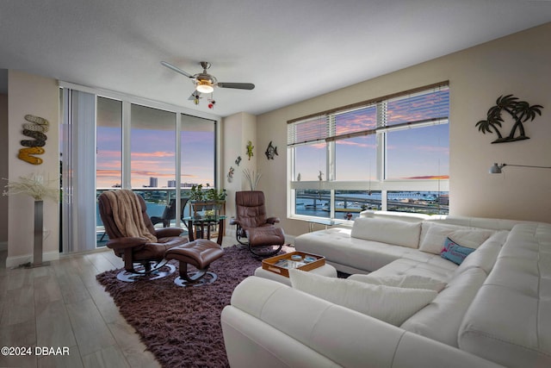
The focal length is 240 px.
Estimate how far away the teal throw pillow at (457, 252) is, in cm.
226.0
